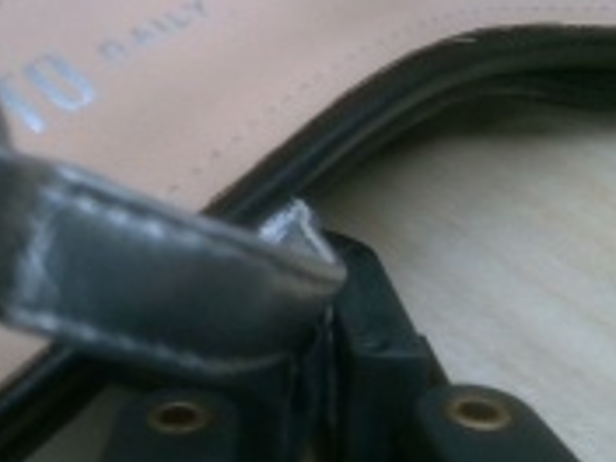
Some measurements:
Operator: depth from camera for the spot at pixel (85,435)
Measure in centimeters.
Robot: ~9.4 cm
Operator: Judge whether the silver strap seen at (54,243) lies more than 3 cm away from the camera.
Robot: yes
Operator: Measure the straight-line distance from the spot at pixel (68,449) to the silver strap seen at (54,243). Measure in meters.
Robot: ~0.049 m
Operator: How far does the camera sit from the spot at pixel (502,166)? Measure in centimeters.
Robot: ~12.9 cm
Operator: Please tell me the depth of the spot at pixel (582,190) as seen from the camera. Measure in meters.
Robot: ~0.127 m
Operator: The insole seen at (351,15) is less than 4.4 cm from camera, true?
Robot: no
